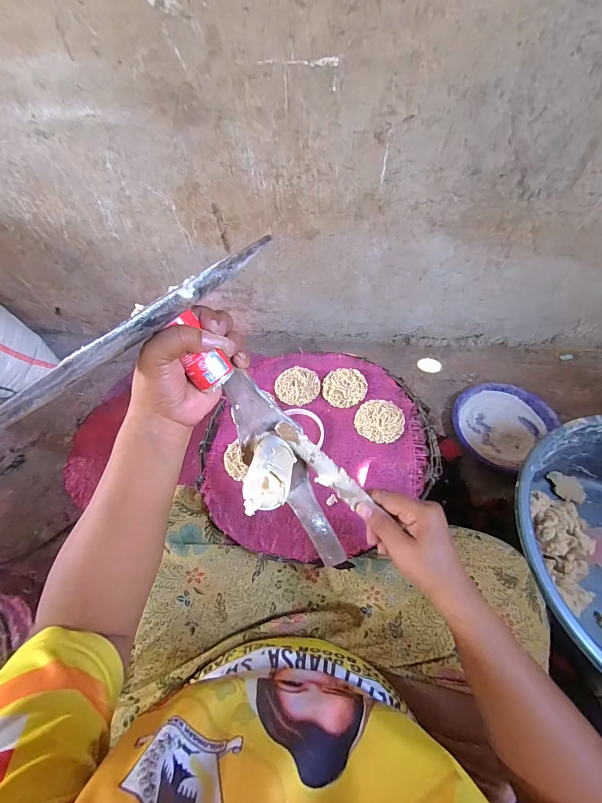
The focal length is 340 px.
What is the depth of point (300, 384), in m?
0.586
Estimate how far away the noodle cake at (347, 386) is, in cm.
58.2
